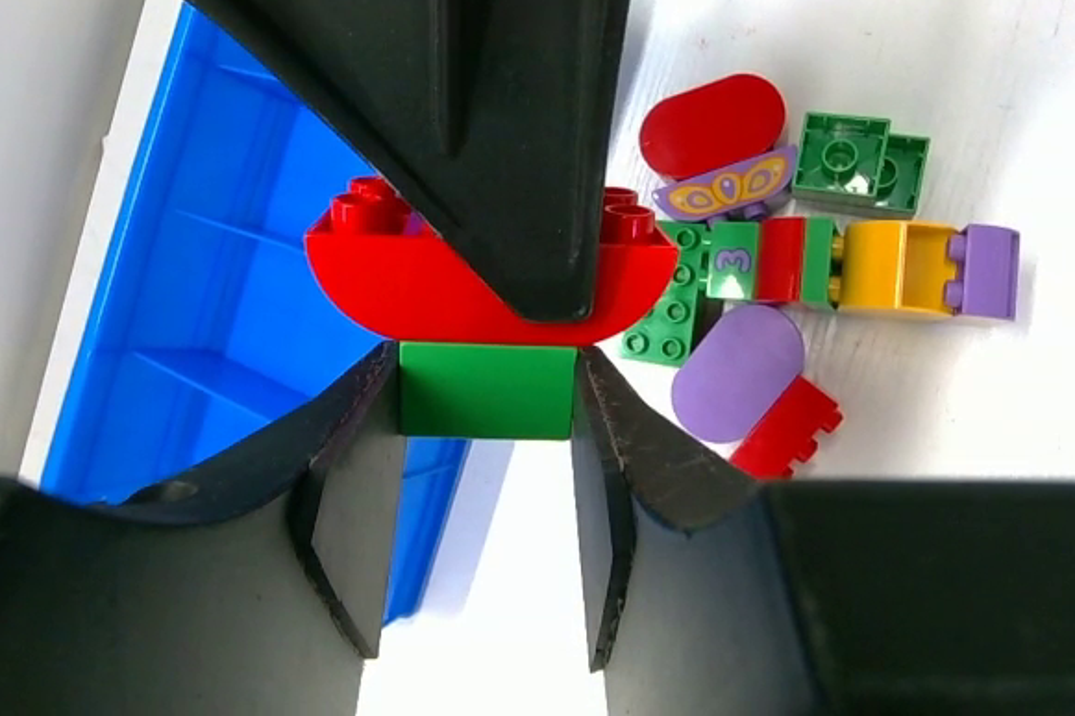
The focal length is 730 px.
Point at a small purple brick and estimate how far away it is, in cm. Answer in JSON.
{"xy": [748, 359], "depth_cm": 30.1}
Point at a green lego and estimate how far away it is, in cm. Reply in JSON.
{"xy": [465, 391], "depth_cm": 13.2}
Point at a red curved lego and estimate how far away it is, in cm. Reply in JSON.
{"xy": [383, 267], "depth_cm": 12.6}
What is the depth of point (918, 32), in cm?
31.7
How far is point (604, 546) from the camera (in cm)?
8.7
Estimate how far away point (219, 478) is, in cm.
7.9
